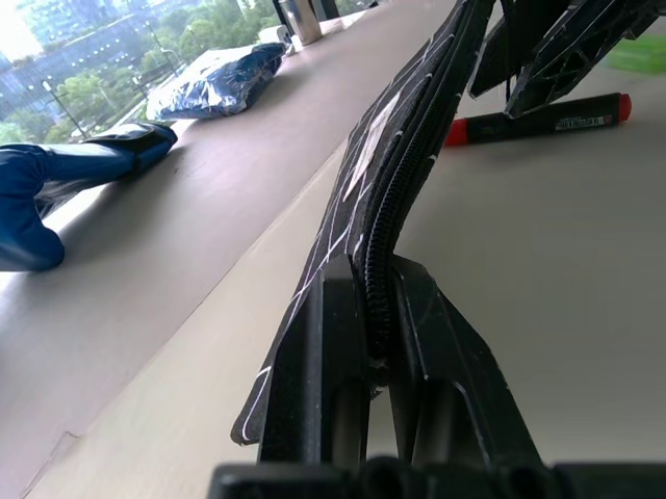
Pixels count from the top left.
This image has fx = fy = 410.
**Which has the larger distance to the camera, the spot at (338, 29) or the spot at (251, 56)?**
The spot at (338, 29).

**Which has the larger distance to the camera, the spot at (615, 449) or the spot at (433, 123)?**
The spot at (615, 449).

**Which has the larger distance to the camera, the spot at (301, 187) or the spot at (373, 200)?**
The spot at (301, 187).

**What's the distance to the spot at (283, 193) from the camera position?**
304 millimetres.

**What is the direct line distance between the spot at (301, 187) and the spot at (251, 56)?**
266 millimetres.

